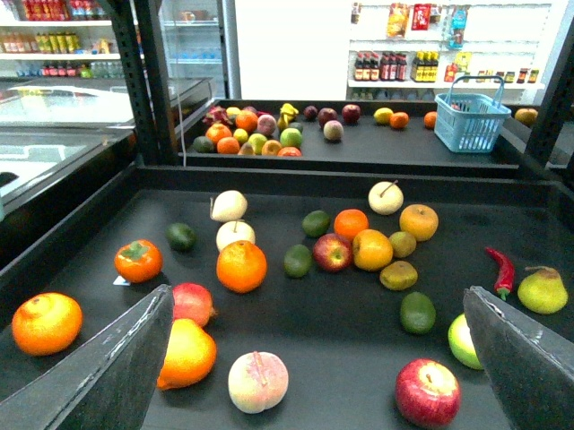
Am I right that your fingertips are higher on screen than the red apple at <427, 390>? Yes.
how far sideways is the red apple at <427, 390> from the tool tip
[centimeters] Just about 16.8 centimeters to the right.
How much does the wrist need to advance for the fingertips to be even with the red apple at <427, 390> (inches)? Roughly 8.0 inches ahead of the tips.
